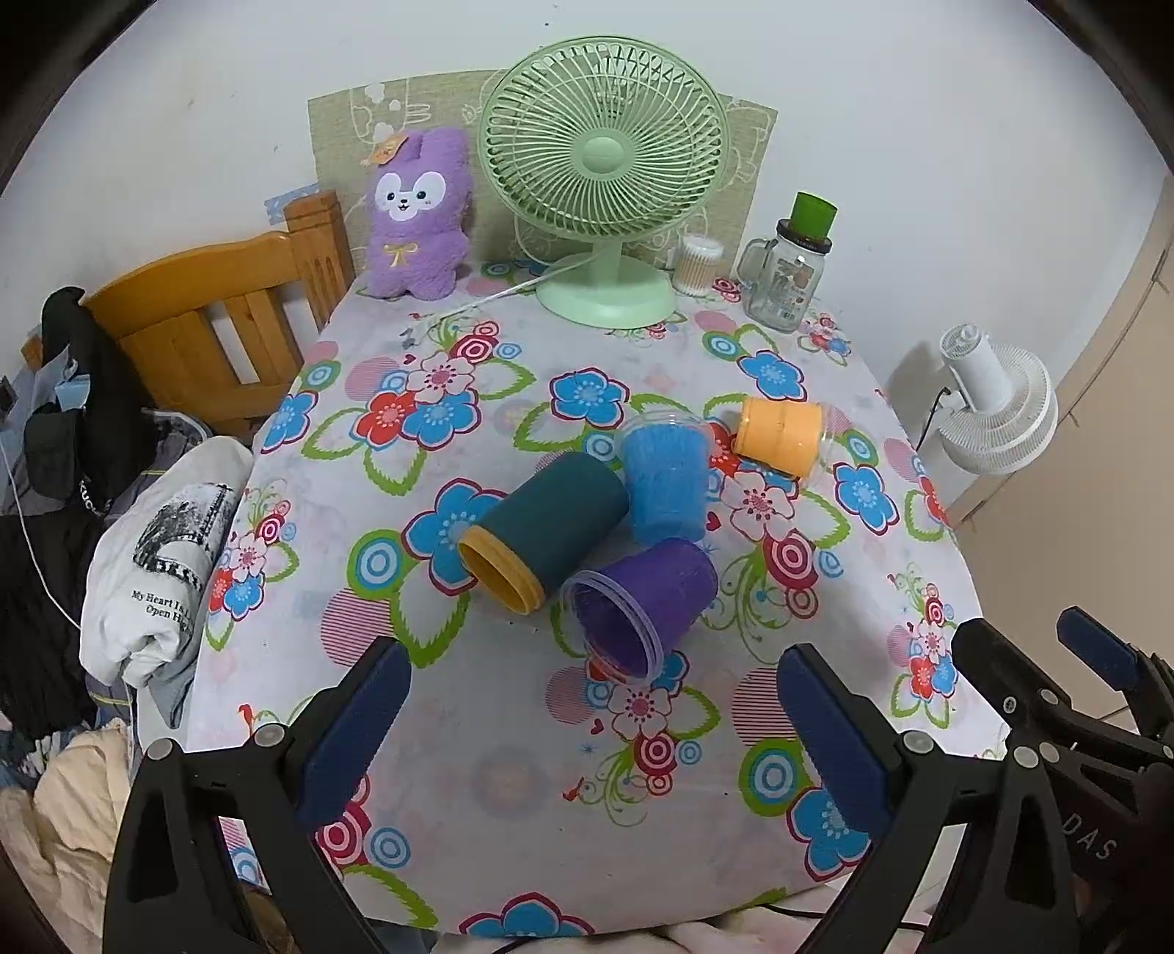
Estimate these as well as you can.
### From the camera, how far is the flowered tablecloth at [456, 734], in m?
Approximately 0.250m.

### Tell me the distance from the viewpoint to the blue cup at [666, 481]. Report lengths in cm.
The blue cup at [666, 481] sits about 30.2cm away.

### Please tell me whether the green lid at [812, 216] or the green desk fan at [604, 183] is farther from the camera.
The green lid is more distant.

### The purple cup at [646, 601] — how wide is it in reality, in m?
roughly 0.062m

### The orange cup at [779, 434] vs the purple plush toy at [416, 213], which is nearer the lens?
Should be the orange cup.

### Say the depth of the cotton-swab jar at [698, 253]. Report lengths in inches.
19.6in or so.

